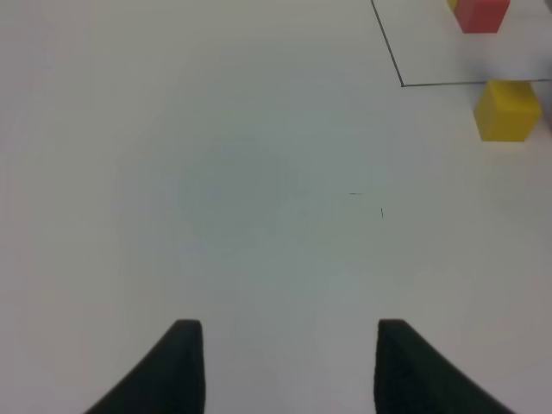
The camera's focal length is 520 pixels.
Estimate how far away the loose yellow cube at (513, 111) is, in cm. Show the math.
Actual size ≈ 5.0 cm
Edge pixels: (474, 110), (541, 112)
Size in pixels = √((541 - 474)² + (112 - 110)²) = 67 px
Distance from the camera = focal length × actual size / size in pixels = 520 × 5.0 / 67 = 38.8 cm
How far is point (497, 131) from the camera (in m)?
0.398
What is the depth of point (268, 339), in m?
0.294
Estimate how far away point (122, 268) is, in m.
0.323
